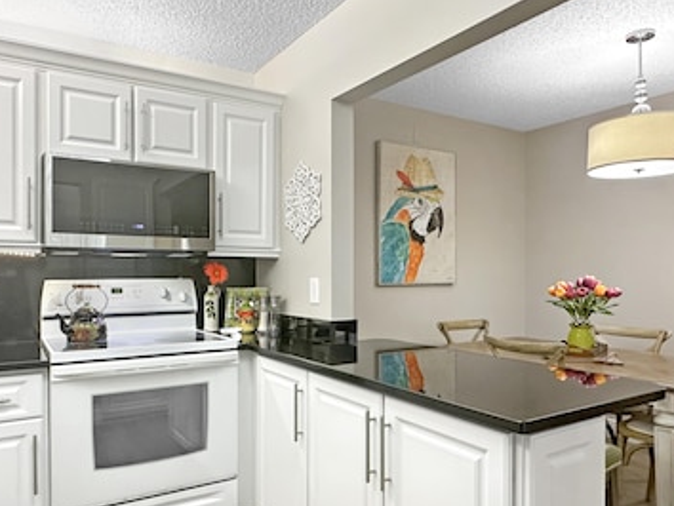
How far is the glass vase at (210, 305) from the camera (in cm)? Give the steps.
Endpoints: (212, 284), (211, 332)
Actual size ≈ 24.8 cm
Apparent size = sqrt((212 - 211)^2 + (332 - 284)^2) = 48 px
Focal length ≈ 540 px
Depth = focal length * actual size / apparent size = 540 * 24.8 / 48 = 279.0 cm
